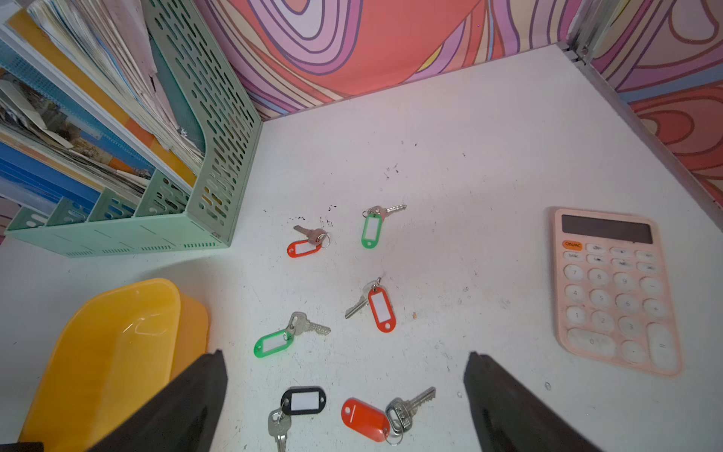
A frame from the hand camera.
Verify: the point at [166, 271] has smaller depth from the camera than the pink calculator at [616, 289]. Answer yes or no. No.
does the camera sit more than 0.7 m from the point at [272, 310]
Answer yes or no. No.
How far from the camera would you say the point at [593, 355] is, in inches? 9.1 in.
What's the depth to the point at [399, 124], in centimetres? 42.8 cm.
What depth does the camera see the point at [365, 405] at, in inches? 10.1 in.
